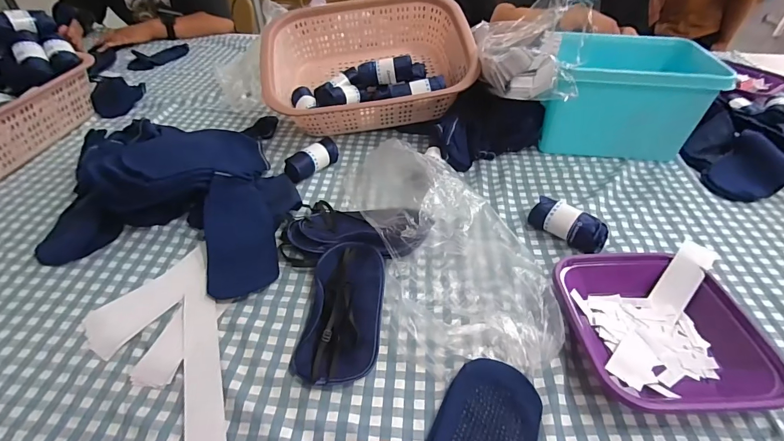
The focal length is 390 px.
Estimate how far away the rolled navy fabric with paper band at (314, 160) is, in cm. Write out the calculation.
Edges: (285, 174), (336, 145)
Actual size: about 9.7 cm
Size in pixels = sqrt((336 - 285)^2 + (174 - 145)^2) = 59 px
Depth = focal length * actual size / size in pixels = 390 * 9.7 / 59 = 64.1 cm
